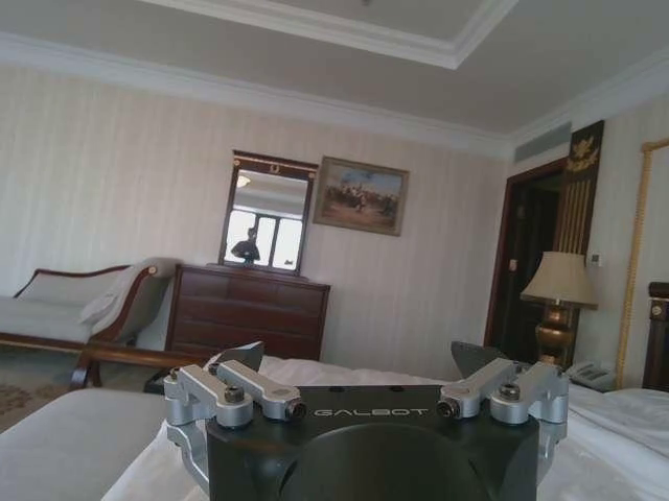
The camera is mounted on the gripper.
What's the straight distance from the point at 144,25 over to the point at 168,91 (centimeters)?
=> 71.8 cm
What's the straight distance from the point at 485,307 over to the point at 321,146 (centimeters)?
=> 212.5 cm
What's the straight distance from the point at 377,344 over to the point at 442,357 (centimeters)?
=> 62.4 cm
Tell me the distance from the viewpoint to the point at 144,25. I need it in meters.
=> 2.815 m
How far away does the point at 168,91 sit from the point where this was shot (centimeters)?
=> 350.1 cm
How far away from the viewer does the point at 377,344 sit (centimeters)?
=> 371.9 cm
